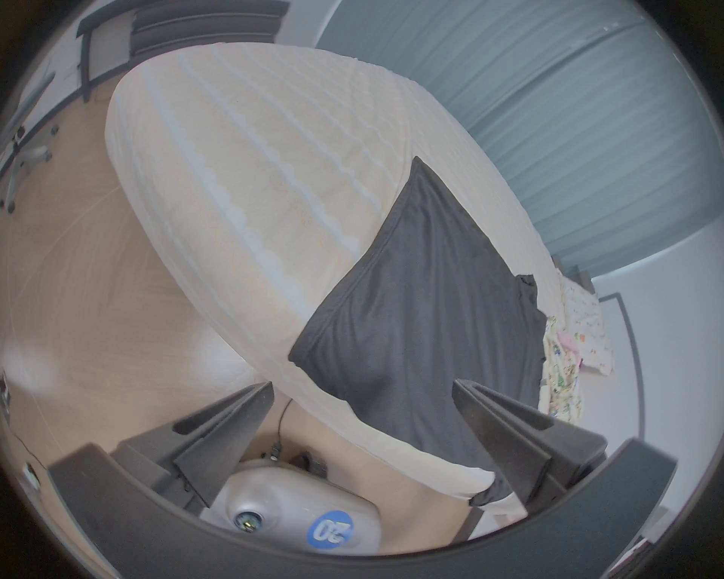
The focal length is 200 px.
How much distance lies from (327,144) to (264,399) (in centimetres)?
30.2

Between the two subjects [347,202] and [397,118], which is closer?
[347,202]

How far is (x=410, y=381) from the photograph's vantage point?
178 mm

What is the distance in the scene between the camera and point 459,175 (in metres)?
0.461

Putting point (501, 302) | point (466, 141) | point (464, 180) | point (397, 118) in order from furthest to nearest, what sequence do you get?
point (466, 141) > point (464, 180) > point (397, 118) > point (501, 302)

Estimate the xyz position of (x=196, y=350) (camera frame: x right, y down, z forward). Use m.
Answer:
(-0.436, 0.159, 0.412)

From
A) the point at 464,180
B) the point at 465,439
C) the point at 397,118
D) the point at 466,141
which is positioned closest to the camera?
the point at 465,439

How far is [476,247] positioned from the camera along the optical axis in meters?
0.342

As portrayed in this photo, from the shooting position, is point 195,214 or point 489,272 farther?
point 489,272

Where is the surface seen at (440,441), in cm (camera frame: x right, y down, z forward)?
(9.1, 17.6, 18.1)

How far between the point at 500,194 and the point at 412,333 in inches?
33.75

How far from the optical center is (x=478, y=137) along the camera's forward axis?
1.077 meters

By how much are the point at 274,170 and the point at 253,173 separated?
23mm

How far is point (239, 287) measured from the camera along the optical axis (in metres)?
0.148

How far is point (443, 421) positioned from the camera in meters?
0.188

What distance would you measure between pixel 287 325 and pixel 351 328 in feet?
0.174

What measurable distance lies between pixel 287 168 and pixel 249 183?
0.050 m

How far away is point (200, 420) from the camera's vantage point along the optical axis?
0.049 meters

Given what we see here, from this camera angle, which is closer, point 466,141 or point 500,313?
point 500,313

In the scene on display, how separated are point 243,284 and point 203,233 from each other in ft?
0.205

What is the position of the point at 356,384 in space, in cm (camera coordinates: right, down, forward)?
(-0.4, 7.9, 15.5)

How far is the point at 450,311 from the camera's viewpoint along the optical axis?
0.802 feet

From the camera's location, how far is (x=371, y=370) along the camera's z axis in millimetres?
162
